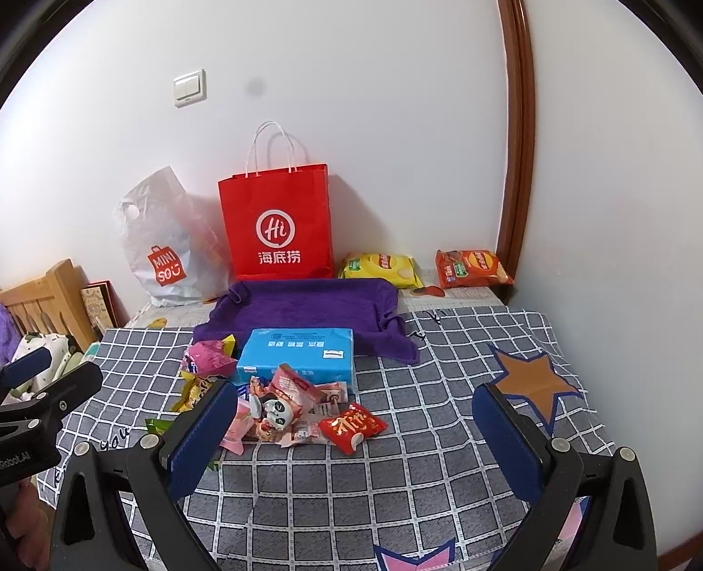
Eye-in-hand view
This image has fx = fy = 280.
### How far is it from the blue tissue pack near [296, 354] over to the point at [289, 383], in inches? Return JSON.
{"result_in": 3}

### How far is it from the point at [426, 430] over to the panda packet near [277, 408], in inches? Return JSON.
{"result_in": 7}

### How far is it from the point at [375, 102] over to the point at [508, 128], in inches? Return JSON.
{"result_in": 14}

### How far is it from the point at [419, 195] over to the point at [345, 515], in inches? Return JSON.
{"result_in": 26}

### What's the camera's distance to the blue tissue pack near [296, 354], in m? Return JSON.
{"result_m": 0.36}

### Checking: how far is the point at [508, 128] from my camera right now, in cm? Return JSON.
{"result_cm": 55}

